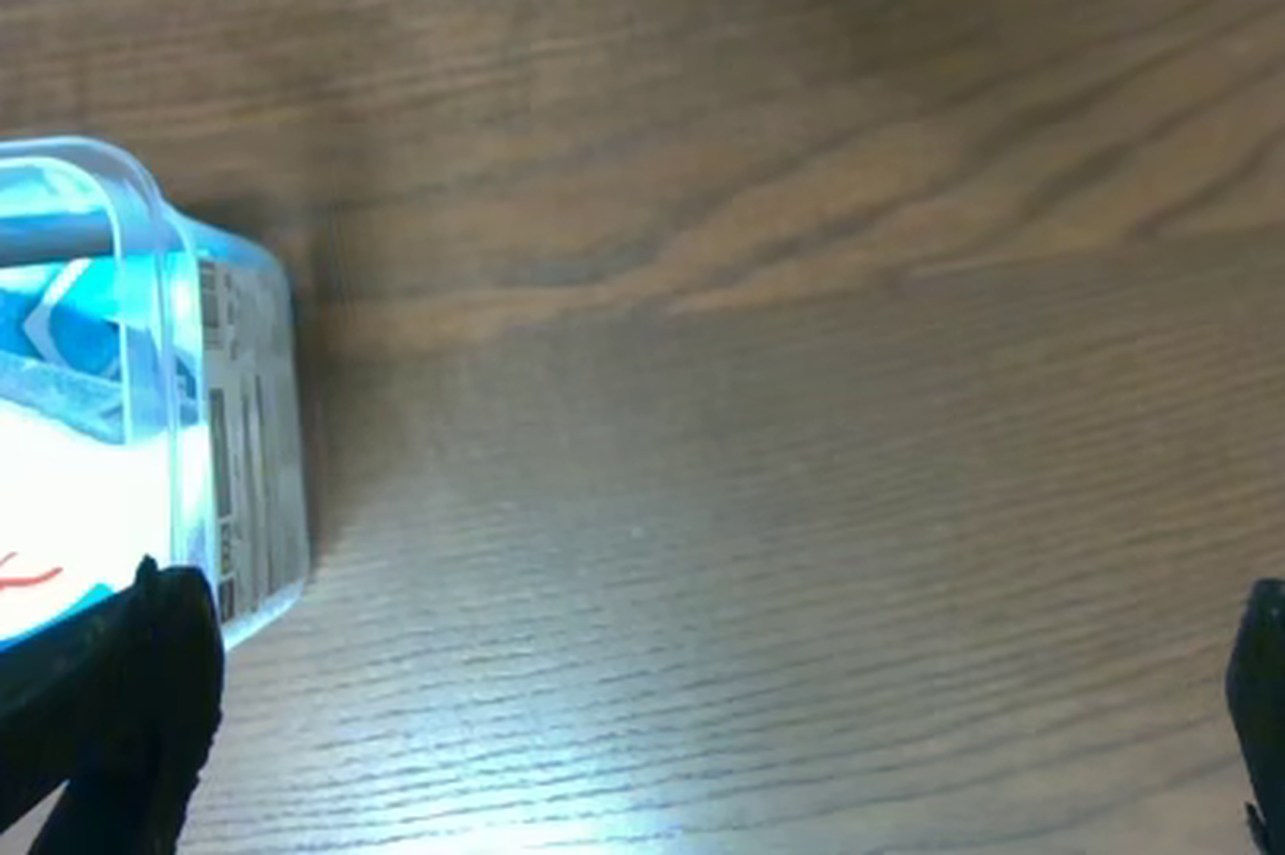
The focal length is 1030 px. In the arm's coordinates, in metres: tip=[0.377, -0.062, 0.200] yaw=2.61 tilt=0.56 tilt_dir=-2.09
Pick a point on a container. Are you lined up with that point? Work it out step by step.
Container: at (14, 250)
Going straight down, the gripper lands at: (730, 492)
Offset right in the picture ≈ -0.193 m
Offset up in the picture ≈ 0.064 m
Picture right, in the arm's axes = (cos(yaw), sin(yaw)) = (cos(2.61), sin(2.61)) = (-0.862, 0.507)
Picture up, in the arm's axes = (-sin(yaw), cos(yaw)) = (-0.507, -0.862)
Move = offset right × picture right + offset up × picture up = -0.193 × (-0.862, 0.507) + 0.064 × (-0.507, -0.862) = (0.134, -0.153) m
New position = tip + move = (0.377, -0.062) + (0.134, -0.153) = (0.511, -0.215) m
Distance to move = √(0.134² + (-0.153)²) = 0.203 m
Lined up (within 0.02 m)? 0.203 ≥ 0.02, so no
